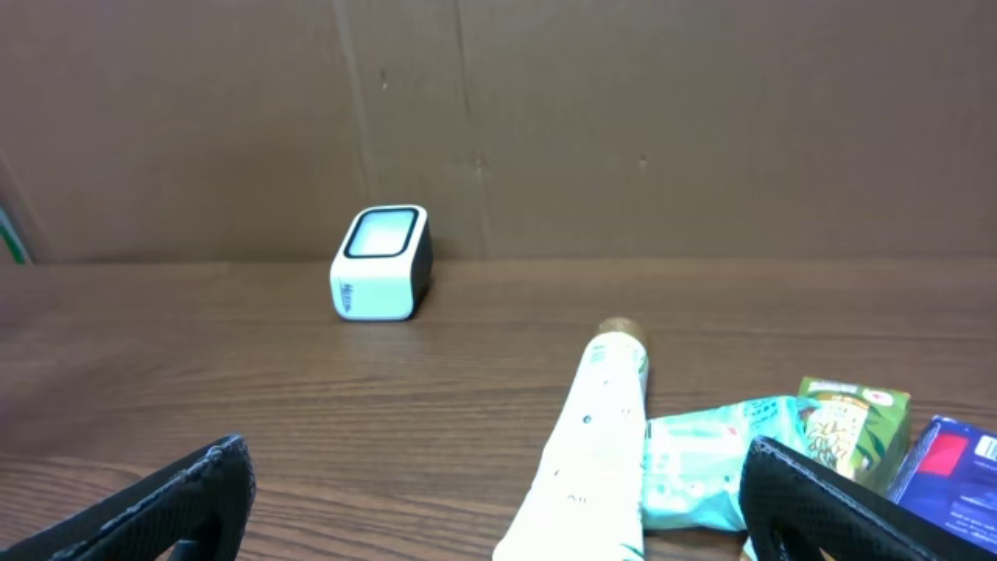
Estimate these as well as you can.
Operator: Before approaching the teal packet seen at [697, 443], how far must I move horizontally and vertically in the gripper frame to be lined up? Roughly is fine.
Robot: right 118 mm, down 139 mm
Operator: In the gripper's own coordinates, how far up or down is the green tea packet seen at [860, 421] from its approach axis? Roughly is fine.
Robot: down 107 mm
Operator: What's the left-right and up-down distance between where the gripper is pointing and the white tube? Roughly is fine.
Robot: right 42 mm, down 148 mm
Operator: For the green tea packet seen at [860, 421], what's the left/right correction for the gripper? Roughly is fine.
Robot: right 192 mm
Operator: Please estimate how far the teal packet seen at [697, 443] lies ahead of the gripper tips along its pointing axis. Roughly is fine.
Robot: 157 mm
